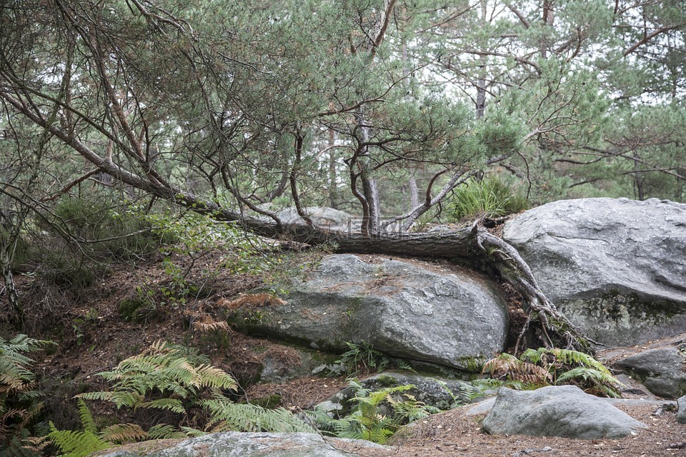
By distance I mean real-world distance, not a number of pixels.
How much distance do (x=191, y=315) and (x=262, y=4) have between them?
647 centimetres

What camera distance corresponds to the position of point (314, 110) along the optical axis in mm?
5352

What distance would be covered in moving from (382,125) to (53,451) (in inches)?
177

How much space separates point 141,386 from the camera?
4289mm

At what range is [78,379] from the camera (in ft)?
16.2

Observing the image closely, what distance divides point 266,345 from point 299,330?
40cm

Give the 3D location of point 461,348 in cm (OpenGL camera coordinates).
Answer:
(126, -128, -531)

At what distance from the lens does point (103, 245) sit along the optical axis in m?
5.86

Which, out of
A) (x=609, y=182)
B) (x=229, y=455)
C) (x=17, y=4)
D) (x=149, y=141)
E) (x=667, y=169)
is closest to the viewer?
(x=229, y=455)

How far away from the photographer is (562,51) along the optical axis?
11398mm

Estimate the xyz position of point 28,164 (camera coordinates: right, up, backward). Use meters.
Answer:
(-2.82, 0.57, -4.50)

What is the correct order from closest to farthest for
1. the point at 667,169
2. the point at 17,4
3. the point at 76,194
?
the point at 17,4 → the point at 76,194 → the point at 667,169

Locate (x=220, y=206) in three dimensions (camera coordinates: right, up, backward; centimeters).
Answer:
(-140, 25, -574)

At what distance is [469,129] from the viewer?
5.81m

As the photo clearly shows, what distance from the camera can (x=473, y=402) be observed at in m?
4.54

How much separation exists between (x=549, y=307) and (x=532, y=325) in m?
0.31

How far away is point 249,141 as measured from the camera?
18.1ft

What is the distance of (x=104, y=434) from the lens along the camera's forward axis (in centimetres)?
386

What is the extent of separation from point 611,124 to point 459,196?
13.7ft

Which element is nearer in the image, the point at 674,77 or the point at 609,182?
the point at 674,77

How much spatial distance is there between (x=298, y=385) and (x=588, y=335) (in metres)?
3.47

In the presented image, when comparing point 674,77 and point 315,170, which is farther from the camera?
point 674,77

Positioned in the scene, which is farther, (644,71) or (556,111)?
(644,71)
